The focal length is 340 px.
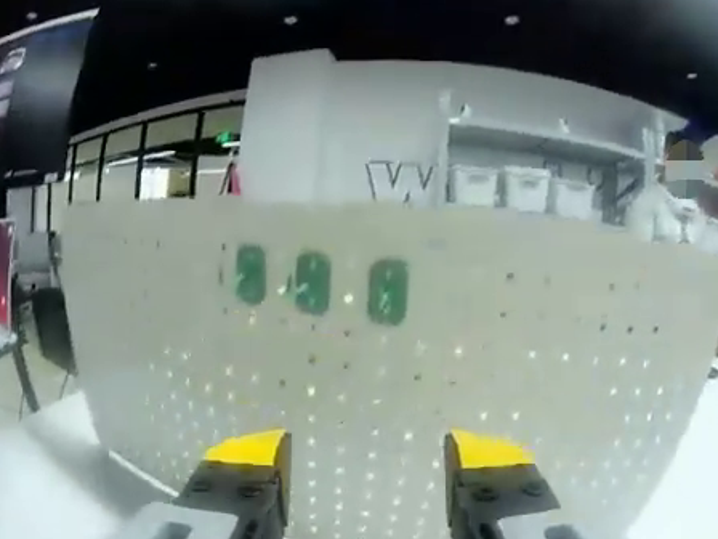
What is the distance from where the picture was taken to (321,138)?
264.1 cm

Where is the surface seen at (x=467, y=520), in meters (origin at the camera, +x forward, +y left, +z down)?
(0.058, -0.024, 0.056)

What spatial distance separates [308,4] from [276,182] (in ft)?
4.826

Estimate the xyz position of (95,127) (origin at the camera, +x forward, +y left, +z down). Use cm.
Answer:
(369.2, 405.4, -220.1)

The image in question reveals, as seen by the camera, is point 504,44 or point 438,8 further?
point 504,44

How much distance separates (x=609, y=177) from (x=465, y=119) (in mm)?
1520

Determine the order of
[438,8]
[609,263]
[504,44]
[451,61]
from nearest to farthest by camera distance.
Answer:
[609,263] → [438,8] → [504,44] → [451,61]

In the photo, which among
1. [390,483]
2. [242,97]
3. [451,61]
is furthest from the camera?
[242,97]

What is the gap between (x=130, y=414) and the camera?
0.315 meters

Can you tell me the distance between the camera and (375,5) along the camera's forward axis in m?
1.871

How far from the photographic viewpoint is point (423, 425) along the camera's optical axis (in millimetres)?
228

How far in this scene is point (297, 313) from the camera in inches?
9.38

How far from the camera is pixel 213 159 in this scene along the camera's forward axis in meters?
3.522

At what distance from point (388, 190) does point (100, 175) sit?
445.7cm

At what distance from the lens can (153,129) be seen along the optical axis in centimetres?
365.2

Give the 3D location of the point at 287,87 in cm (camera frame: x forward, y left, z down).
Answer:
(257.8, 61.7, -156.9)

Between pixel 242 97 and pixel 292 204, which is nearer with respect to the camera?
pixel 292 204

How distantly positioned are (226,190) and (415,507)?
274.1 centimetres

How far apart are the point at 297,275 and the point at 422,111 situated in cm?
272.1

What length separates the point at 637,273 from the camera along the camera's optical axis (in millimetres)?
177

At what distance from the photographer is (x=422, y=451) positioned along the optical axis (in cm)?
23.1

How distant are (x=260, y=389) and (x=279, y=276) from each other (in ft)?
0.318

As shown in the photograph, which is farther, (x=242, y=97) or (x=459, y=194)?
(x=242, y=97)
